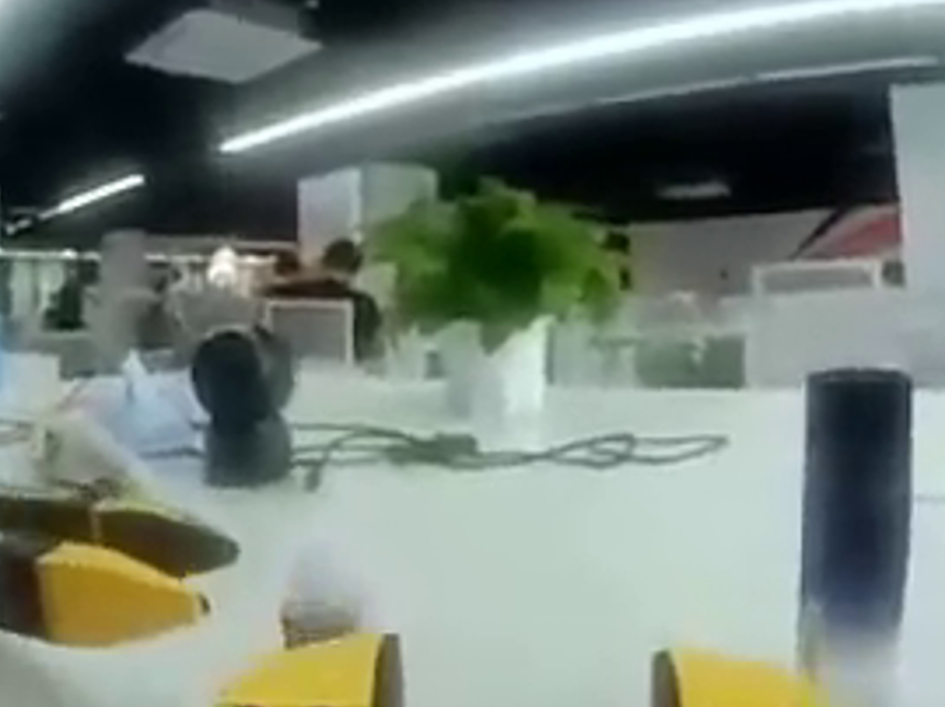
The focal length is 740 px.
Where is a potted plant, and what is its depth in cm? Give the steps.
Location: (488, 260)
Edge pixels: (430, 335), (597, 226)
Size in the image = √((597 - 430)² + (335 - 226)²) = 199 px
Physical size ≈ 25.5 cm
Distance from the camera = focal length · physical size / size in the image = 740 · 25.5 / 199 = 94.8 cm
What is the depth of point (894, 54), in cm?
425.0
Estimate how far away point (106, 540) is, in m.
0.186
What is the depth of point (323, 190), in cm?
492.2
